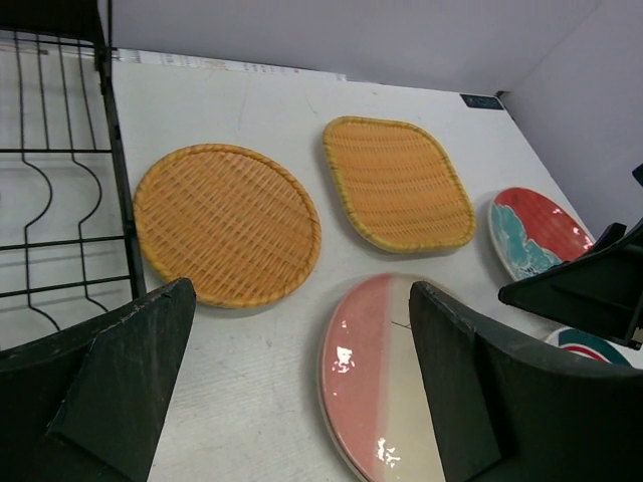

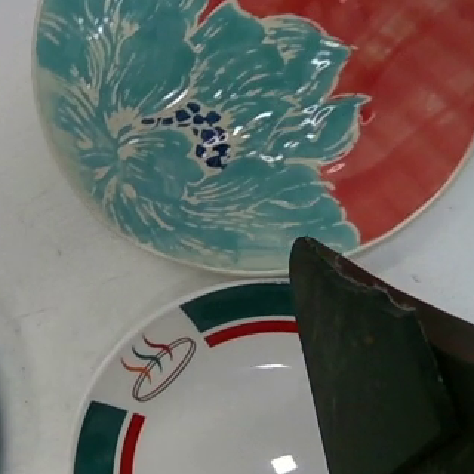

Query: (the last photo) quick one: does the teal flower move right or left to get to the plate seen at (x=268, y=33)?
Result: right
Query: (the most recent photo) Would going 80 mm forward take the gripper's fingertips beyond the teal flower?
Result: no
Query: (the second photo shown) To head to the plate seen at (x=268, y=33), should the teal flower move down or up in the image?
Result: up
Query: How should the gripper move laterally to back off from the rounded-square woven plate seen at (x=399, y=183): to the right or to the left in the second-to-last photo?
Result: left
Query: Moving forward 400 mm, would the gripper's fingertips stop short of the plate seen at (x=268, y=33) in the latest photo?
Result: no
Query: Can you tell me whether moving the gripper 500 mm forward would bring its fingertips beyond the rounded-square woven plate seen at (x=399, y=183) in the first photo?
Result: yes
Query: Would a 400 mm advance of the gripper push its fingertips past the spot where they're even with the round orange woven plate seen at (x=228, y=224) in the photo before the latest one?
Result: yes
